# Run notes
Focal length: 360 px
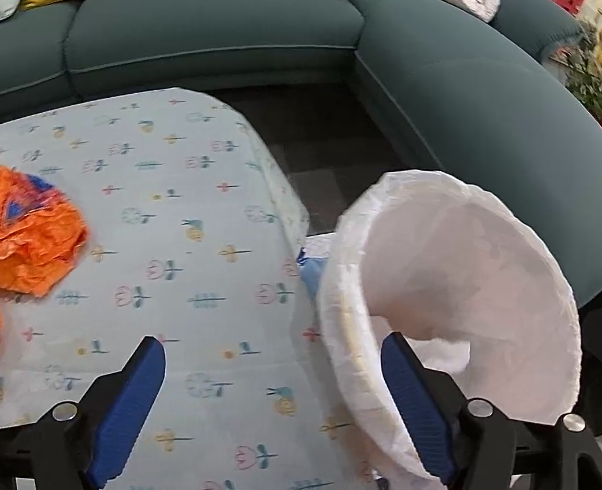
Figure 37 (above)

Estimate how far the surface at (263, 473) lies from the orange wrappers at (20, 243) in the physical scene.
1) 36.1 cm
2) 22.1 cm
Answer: 2
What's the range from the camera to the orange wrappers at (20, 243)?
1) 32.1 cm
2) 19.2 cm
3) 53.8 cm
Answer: 2
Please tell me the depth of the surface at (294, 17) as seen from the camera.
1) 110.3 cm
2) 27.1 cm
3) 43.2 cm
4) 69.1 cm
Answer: 4
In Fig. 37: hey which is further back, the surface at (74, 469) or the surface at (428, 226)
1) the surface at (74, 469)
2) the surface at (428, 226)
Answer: 2
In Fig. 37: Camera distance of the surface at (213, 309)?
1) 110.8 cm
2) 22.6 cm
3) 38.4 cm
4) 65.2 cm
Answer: 2
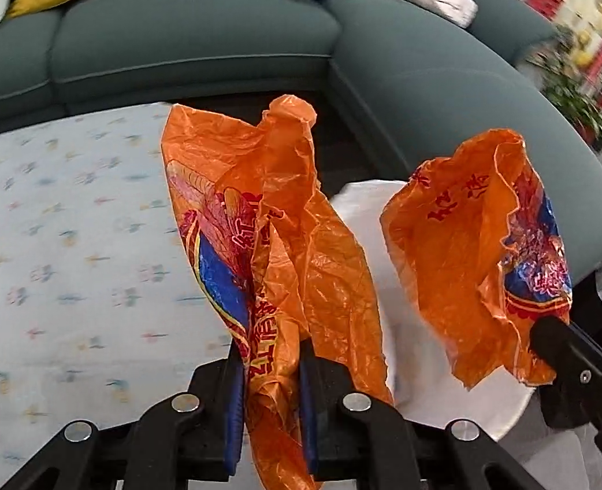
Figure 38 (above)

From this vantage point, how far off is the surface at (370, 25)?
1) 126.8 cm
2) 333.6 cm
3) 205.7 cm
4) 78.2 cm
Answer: 4
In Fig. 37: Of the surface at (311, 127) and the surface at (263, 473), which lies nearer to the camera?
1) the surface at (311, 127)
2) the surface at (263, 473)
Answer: 2
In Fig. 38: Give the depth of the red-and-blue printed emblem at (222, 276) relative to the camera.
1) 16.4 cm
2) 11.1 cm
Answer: 2
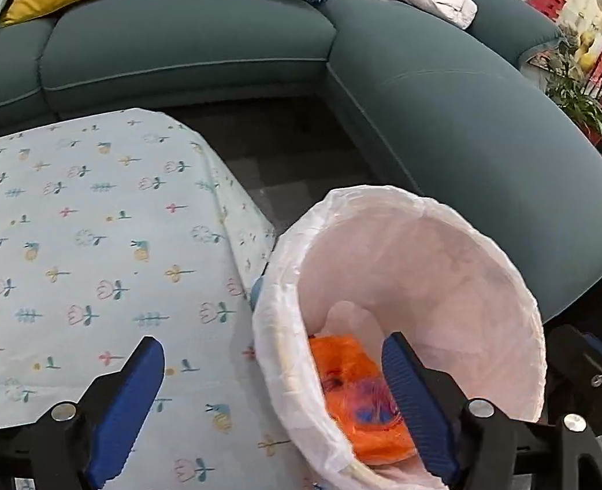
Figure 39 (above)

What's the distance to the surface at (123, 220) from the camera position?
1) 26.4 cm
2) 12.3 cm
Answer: 1
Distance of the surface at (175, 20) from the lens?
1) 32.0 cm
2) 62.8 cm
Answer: 2
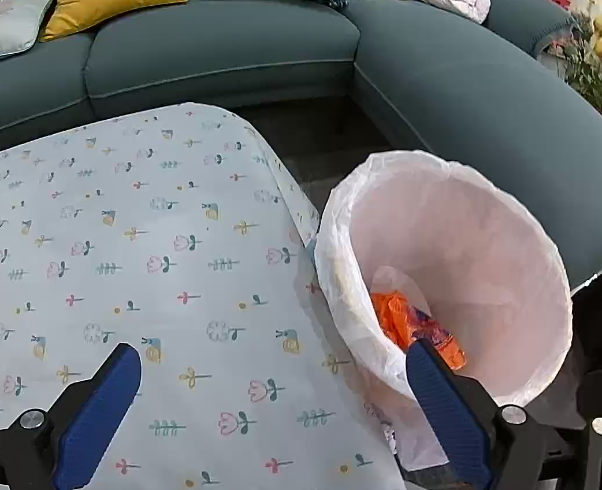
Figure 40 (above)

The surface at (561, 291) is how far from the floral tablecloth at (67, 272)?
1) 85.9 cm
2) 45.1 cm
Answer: 2
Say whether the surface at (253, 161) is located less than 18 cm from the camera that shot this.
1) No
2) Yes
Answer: 1
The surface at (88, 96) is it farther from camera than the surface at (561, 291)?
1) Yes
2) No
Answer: 1
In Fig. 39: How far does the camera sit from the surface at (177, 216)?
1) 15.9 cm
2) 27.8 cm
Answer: 2
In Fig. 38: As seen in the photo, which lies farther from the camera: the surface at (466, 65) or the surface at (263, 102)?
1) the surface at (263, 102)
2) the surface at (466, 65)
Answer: 1
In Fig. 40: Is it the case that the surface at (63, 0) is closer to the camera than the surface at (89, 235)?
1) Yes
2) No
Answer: 2
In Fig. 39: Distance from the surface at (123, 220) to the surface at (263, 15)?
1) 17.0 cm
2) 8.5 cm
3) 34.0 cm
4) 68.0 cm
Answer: 4
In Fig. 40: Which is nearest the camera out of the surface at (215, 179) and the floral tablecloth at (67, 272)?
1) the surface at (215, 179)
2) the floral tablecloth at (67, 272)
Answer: 2
